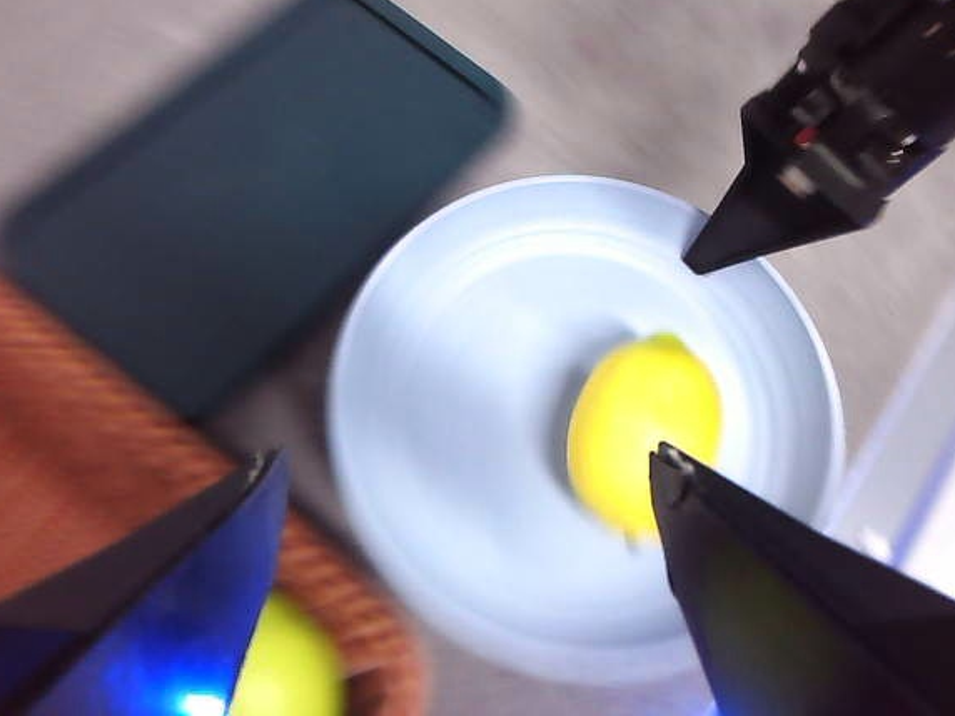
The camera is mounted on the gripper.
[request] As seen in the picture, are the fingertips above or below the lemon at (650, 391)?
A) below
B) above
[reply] A
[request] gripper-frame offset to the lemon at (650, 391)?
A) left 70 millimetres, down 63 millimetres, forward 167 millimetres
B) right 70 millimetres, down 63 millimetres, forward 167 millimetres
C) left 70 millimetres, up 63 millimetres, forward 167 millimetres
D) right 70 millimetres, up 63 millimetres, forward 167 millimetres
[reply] B
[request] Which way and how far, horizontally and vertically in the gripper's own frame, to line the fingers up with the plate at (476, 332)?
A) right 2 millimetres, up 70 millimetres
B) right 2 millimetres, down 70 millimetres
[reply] B
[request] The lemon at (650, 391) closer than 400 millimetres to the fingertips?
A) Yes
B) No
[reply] A
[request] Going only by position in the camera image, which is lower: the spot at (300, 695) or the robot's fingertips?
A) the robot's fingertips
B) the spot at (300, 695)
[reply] B
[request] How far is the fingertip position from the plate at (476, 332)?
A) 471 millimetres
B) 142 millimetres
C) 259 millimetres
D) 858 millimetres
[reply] C
